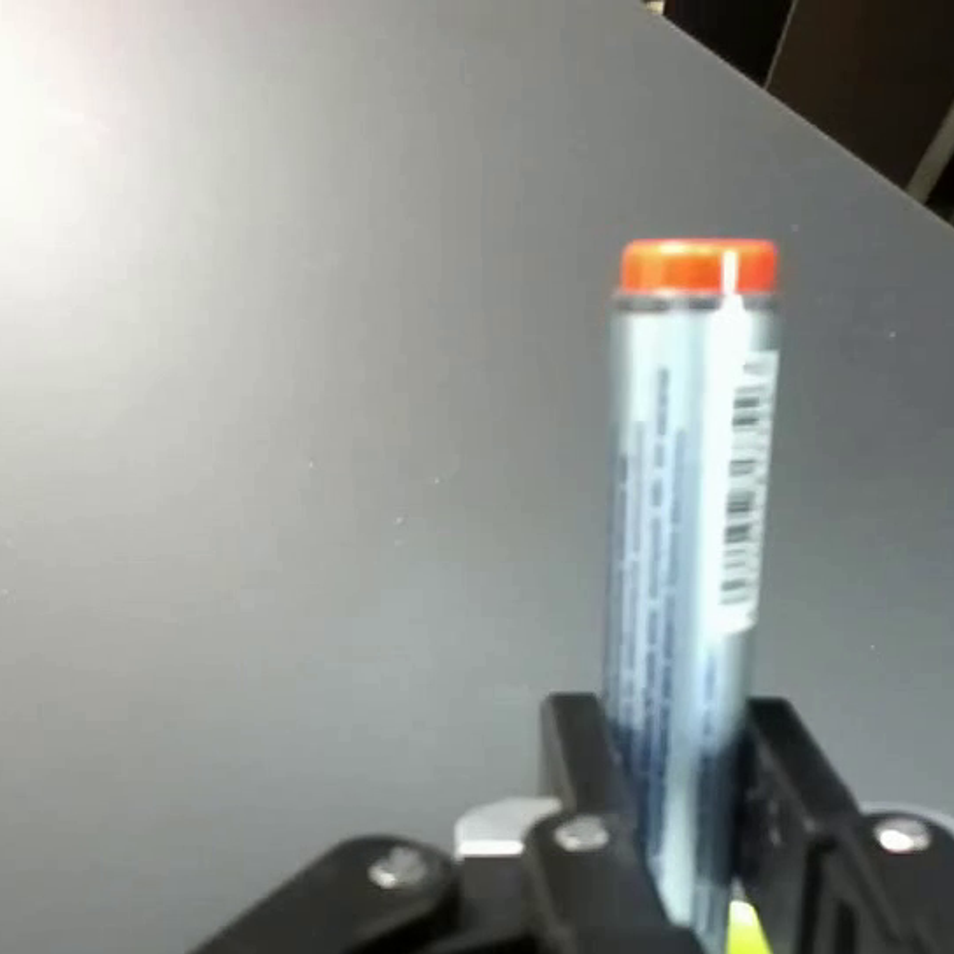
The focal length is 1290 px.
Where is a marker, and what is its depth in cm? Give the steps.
Pixel: (697, 295)
Opposite edges: (611, 599), (756, 602)
Span in pixels = sqrt((756 - 611)**2 + (602 - 599)**2) = 145 px
True span ~ 1.7 cm
Depth = focal length * true span / span in pixels = 1290 * 1.7 / 145 = 15.1 cm
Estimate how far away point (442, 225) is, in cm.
36.2
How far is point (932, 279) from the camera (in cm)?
35.7
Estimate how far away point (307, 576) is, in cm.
33.2
